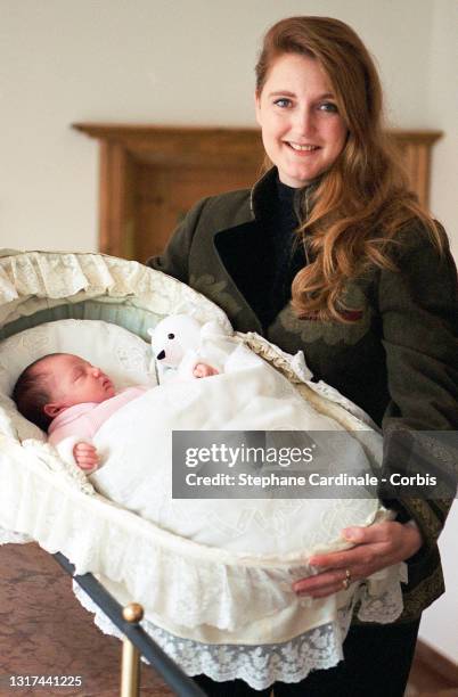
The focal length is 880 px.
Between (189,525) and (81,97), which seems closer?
(189,525)

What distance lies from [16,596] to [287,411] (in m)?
0.60

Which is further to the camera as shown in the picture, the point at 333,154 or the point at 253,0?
the point at 253,0

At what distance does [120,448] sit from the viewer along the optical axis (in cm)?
96

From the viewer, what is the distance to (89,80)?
4.43 metres

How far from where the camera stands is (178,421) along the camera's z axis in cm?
97

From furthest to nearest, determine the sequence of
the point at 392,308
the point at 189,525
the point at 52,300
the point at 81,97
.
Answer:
the point at 81,97
the point at 52,300
the point at 392,308
the point at 189,525

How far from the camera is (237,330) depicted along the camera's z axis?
1.22 metres

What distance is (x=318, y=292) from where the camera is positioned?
1.11 meters

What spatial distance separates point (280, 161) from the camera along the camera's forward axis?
1174 mm

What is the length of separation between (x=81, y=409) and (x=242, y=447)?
0.93ft

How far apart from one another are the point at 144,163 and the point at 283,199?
360cm

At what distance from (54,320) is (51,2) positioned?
3497mm

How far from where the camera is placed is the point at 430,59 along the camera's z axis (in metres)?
4.59

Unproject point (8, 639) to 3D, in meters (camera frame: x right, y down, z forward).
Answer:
(-0.30, 0.40, 1.20)

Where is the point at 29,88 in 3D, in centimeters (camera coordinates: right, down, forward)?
(-99, -129, 438)

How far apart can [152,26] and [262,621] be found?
13.4ft

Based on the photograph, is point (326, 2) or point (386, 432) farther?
point (326, 2)

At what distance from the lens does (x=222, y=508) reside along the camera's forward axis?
894 millimetres

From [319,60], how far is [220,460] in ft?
1.68

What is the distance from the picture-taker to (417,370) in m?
1.01

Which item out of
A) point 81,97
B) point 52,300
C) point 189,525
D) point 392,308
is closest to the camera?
point 189,525

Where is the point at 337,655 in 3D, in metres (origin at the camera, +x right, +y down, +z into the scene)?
(0.11, 0.31, 0.89)
